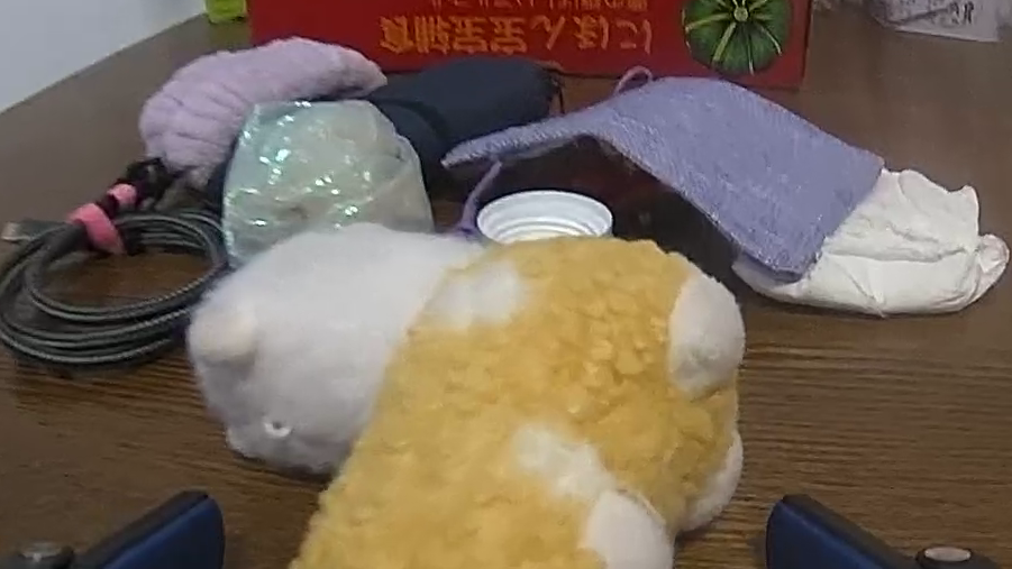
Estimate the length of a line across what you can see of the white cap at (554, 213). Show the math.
Physical span ≈ 4.2 cm
Edge pixels: (475, 220), (608, 210)
Span in pixels = √((608 - 475)² + (220 - 210)²) = 133 px
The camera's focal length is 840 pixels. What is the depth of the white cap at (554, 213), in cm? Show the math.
Distance = focal length · physical span / span in pixels = 840 · 4.2 / 133 = 26.5 cm
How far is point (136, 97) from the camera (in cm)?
48.7
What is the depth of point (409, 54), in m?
0.47
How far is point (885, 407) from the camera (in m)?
0.20
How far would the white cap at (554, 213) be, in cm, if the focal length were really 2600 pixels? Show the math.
Distance = focal length · physical span / span in pixels = 2600 · 4.2 / 133 = 82.1 cm
